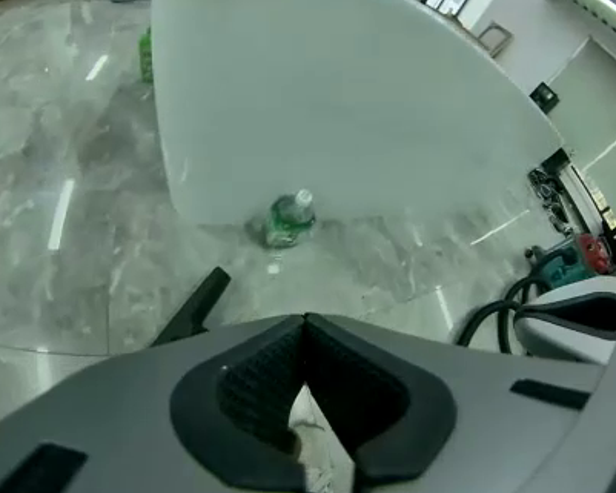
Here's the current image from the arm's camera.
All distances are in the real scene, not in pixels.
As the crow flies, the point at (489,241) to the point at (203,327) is 131cm.
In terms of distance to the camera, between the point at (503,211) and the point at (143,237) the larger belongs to the point at (503,211).
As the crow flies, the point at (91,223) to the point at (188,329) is 38cm.
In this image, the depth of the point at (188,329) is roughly 43cm.
